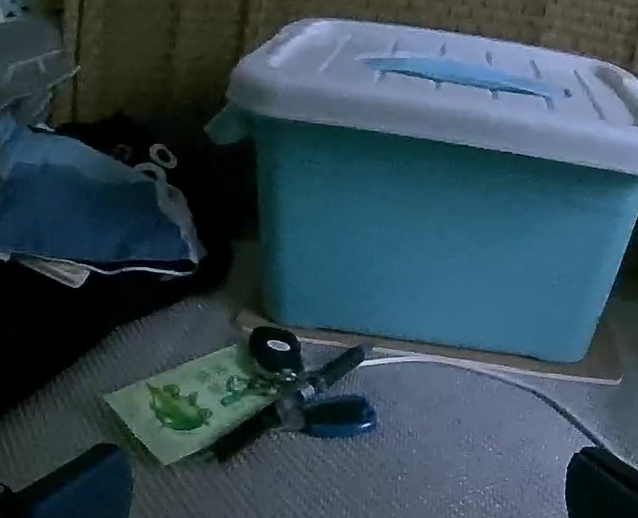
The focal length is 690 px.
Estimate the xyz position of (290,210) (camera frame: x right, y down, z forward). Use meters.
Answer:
(-0.016, -0.028, 0.398)

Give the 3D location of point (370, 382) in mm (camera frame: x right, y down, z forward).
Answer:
(29, 72, 395)

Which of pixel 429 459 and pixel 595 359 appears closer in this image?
pixel 429 459

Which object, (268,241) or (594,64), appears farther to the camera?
(594,64)

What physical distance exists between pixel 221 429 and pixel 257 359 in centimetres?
5.8

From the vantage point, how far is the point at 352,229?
397mm

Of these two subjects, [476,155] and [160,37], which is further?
[160,37]

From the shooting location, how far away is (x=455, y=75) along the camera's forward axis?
41.0 cm

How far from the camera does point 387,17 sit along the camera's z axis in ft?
1.833

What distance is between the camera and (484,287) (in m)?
0.401

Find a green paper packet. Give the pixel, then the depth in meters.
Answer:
[183, 406], 0.348 meters

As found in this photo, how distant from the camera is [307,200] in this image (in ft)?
1.288

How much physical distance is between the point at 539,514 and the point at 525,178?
176mm

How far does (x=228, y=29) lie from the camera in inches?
22.96

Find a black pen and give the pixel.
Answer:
(293, 401)

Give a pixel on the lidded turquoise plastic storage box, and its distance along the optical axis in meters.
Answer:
(441,240), 0.390 meters

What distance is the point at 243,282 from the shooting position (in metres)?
0.496

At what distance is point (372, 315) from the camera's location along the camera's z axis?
0.425 meters

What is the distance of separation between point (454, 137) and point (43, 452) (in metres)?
0.261

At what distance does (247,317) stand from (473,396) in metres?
0.154
